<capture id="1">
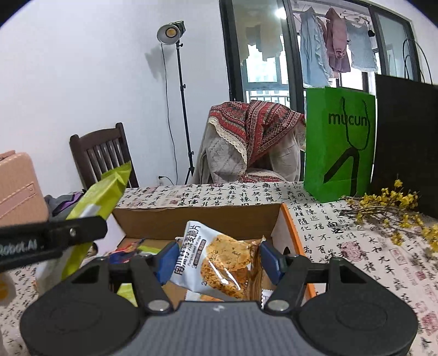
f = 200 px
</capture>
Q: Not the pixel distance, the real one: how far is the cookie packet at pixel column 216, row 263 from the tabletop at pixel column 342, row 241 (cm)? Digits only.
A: 28.6
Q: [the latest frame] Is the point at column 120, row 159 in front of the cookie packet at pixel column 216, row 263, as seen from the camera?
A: no
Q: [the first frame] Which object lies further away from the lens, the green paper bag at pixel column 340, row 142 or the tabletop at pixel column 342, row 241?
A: green paper bag
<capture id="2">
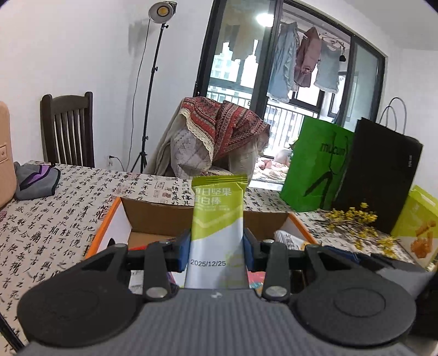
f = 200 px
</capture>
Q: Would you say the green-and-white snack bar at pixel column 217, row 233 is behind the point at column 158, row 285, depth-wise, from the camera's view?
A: yes
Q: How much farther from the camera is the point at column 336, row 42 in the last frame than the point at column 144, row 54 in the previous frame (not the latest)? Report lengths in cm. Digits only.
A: 96.9
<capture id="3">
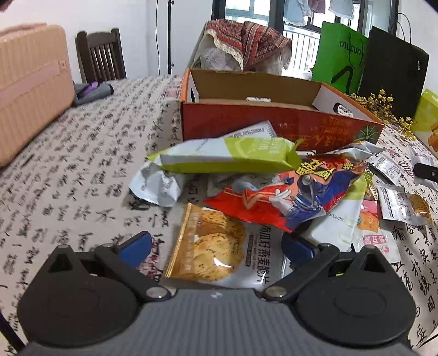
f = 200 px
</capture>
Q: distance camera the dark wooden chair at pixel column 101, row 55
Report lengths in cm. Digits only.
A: 71.3
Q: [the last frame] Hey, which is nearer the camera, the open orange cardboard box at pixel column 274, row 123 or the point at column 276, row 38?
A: open orange cardboard box at pixel column 274, row 123
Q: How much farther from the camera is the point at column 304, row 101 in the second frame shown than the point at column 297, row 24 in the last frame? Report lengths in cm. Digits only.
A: 161.1
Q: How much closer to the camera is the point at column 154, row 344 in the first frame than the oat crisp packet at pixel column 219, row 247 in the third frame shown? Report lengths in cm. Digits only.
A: 10.1
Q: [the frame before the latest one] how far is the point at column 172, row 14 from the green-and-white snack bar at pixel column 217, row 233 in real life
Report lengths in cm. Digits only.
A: 161.2
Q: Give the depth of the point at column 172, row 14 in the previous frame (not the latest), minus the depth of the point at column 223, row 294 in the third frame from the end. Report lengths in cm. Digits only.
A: 97.0
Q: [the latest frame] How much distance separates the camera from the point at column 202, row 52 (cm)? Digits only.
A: 101.5
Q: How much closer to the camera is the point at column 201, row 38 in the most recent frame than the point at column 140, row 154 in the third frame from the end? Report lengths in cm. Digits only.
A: 30.1
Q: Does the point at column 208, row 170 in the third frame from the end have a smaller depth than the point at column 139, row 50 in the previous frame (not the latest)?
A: yes
